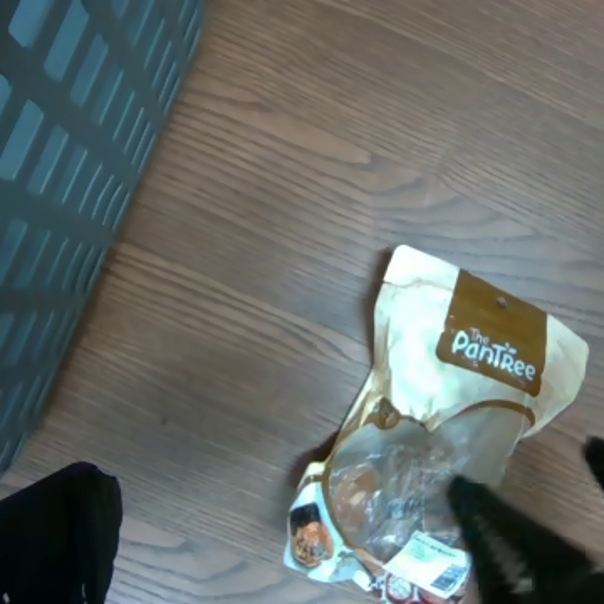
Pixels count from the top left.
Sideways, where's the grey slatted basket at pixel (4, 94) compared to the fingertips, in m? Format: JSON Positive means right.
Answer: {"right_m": -0.109}
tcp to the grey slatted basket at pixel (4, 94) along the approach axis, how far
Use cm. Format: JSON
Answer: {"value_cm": 10.0}
